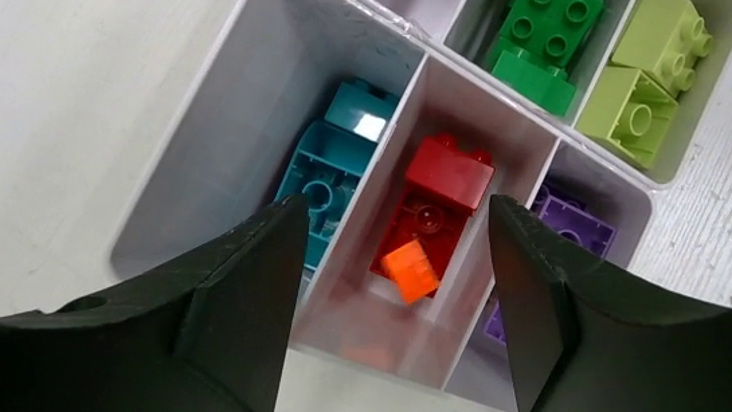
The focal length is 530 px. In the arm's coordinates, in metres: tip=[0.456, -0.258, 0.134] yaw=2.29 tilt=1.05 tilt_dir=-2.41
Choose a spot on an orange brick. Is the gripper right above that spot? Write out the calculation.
Orange brick: pixel (406, 265)
Where the gripper would land: (407, 215)
Offset right in the image ≈ 0.000 m
Offset up in the image ≈ -0.021 m
Image right, in the arm's axes = (cos(yaw), sin(yaw)) = (cos(2.29), sin(2.29)) = (-0.659, 0.752)
Image up, in the arm's axes = (-sin(yaw), cos(yaw)) = (-0.752, -0.659)
Move = offset right * image right + offset up * image up = 0.000 * (-0.659, 0.752) + (-0.021) * (-0.752, -0.659) = (0.016, 0.014) m
Goal = tip + move = (0.456, -0.258) + (0.016, 0.014) = (0.472, -0.244) m
Distance to move = sqrt(0.016^2 + 0.014^2) = 0.021 m
Lined up (within 0.02 m)? 0.021 >= 0.02, so no
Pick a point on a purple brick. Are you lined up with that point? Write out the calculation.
Purple brick: pixel (574, 222)
Where the gripper would land: (407, 215)
Offset right in the image ≈ 0.070 m
Offset up in the image ≈ -0.004 m
Image right, in the arm's axes = (cos(yaw), sin(yaw)) = (cos(2.29), sin(2.29)) = (-0.659, 0.752)
Image up, in the arm's axes = (-sin(yaw), cos(yaw)) = (-0.752, -0.659)
Move = offset right * image right + offset up * image up = 0.070 * (-0.659, 0.752) + (-0.004) * (-0.752, -0.659) = (-0.043, 0.055) m
Goal = tip + move = (0.456, -0.258) + (-0.043, 0.055) = (0.413, -0.203) m
Distance to move = sqrt((-0.043)^2 + 0.055^2) = 0.070 m
Lined up (within 0.02 m)? 0.070 >= 0.02, so no
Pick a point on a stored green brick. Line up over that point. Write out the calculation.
Stored green brick: pixel (552, 14)
Where the gripper would land: (407, 215)
Offset right in the image ≈ 0.061 m
Offset up in the image ≈ 0.080 m
Image right, in the arm's axes = (cos(yaw), sin(yaw)) = (cos(2.29), sin(2.29)) = (-0.659, 0.752)
Image up, in the arm's axes = (-sin(yaw), cos(yaw)) = (-0.752, -0.659)
Move = offset right * image right + offset up * image up = 0.061 * (-0.659, 0.752) + 0.080 * (-0.752, -0.659) = (-0.100, -0.007) m
Goal = tip + move = (0.456, -0.258) + (-0.100, -0.007) = (0.356, -0.265) m
Distance to move = sqrt((-0.100)^2 + (-0.007)^2) = 0.100 m
Lined up before the move (within 0.02 m)? 0.100 >= 0.02, so no
